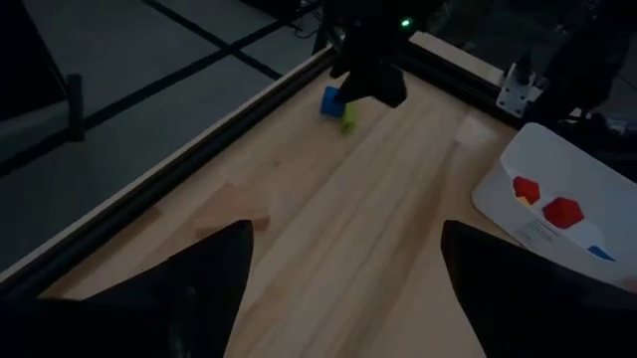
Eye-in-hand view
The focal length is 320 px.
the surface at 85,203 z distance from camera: 121.9 centimeters.
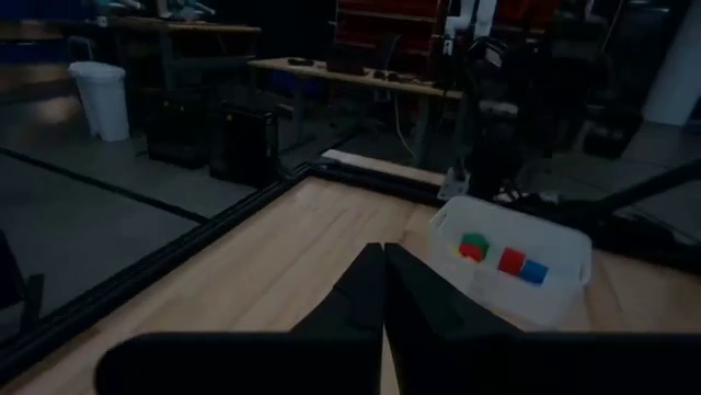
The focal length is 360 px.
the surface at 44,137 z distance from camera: 305.9 centimeters.
